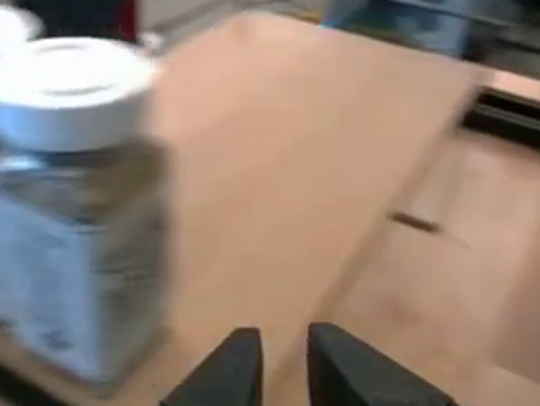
Q: Is the camera closer to the spot at pixel [186, 86] than to the spot at pixel [39, 205]?
A: Nope
Q: Give the 3D distance separating the spot at pixel [223, 67] and the spot at pixel [180, 20].
A: 2797 mm
Q: Distance of the spot at pixel [78, 256] from the lens?
A: 173 mm
Q: So how much further back is the spot at pixel [180, 20] than the spot at pixel [223, 67], then?
A: 2653 mm
Q: how far between the spot at pixel [186, 86] and the spot at pixel [32, 324]
A: 238 mm
